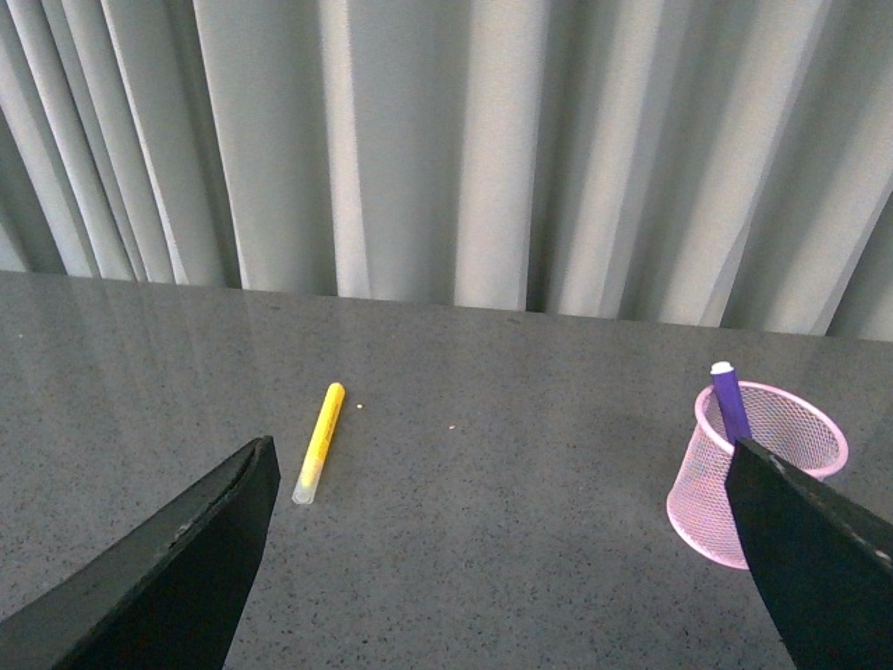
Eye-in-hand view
the yellow marker @ <309, 480> relative to the jaws, all three axes please
Give it in inches.
4.4 inches to the left, then 9.0 inches down, then 9.1 inches forward
Estimate the distance between the fingertips and the purple pen @ <727, 391>. Give it in inches.
About 12.8 inches
